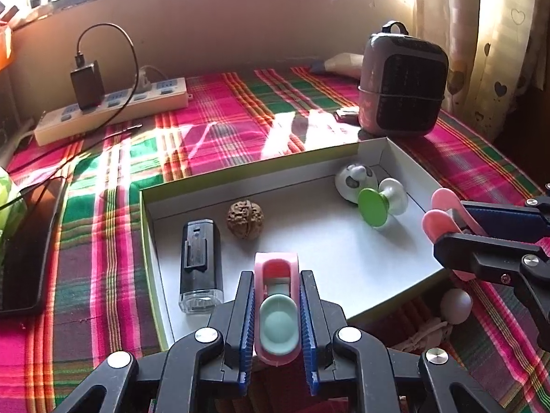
To fix the centring error on the power strip, should the camera be rotated right or left?
Left.
To bring the power strip into the middle of the view after focusing on the black flashlight, should I tell the operator to pan left or right?
Left.
Which of the power strip or the walnut would a wiper moving downward from the image's top border reach sooner?
The power strip.
To push the white round knob off the nearer of the photo's left and right edges, which side of it do I poke, left or right?
Left.
If the frame were rotated by two half-turns, where would the white round knob sit relative to the black flashlight, right or left?
Right.
Reading the image from its top edge downward, does the power strip come before the white round knob?
Yes.
